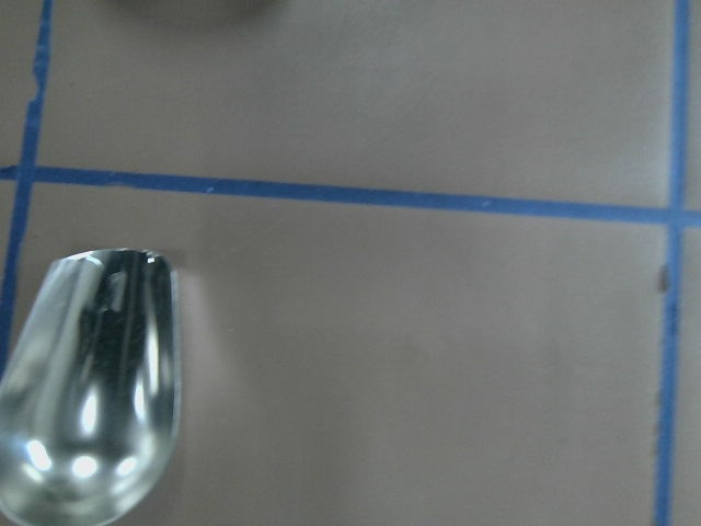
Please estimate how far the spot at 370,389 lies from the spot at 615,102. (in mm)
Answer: around 237 mm
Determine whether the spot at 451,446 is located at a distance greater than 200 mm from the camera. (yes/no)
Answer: yes
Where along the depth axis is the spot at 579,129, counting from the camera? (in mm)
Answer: around 319 mm
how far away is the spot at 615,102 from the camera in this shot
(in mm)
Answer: around 321 mm
